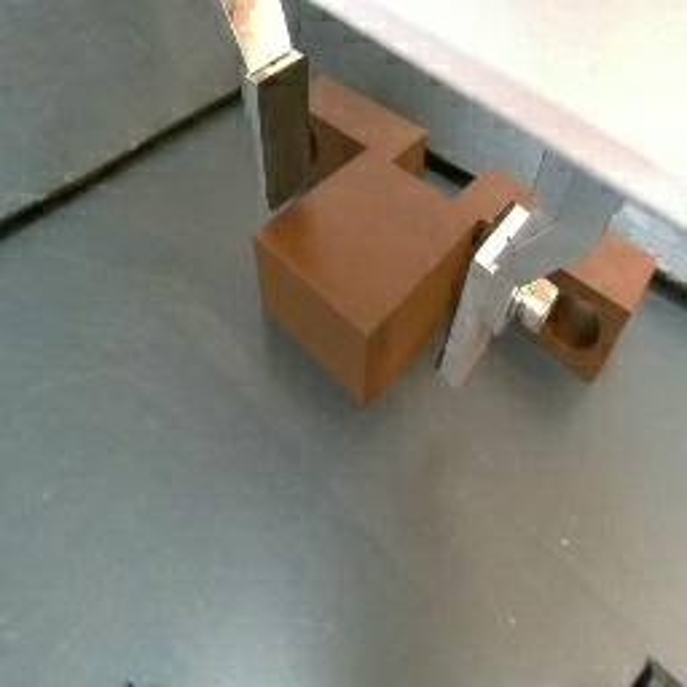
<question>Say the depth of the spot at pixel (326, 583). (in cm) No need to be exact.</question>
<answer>That's 13 cm.</answer>
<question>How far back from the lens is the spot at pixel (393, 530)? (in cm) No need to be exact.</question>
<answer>Depth: 13 cm.</answer>
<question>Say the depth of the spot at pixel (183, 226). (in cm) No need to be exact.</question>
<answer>About 22 cm from the camera.</answer>
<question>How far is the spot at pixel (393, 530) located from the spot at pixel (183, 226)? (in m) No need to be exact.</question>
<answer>Roughly 0.16 m.</answer>
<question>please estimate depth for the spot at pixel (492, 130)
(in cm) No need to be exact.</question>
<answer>Looks like 23 cm.</answer>
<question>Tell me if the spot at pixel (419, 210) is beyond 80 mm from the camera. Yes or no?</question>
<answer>yes</answer>
